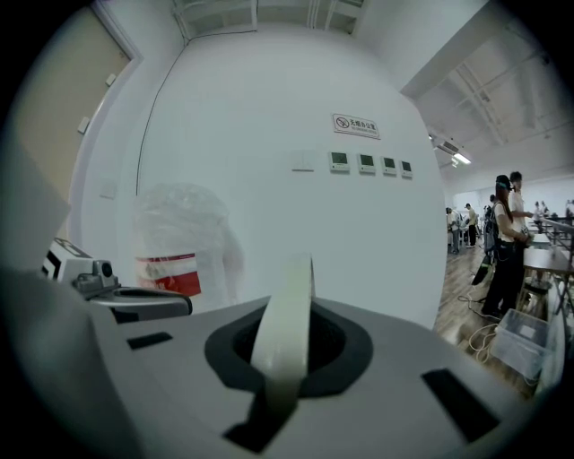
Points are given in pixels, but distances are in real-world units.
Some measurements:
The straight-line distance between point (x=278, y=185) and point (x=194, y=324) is 487 millimeters.
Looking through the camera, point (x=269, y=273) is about 486 millimeters away.
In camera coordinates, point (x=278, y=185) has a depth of 488 millimeters.
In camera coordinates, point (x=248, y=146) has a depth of 476 millimeters.
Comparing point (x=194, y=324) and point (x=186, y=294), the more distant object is point (x=186, y=294).
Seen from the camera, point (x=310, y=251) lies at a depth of 498 millimeters.
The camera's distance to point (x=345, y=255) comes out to 510 millimeters.
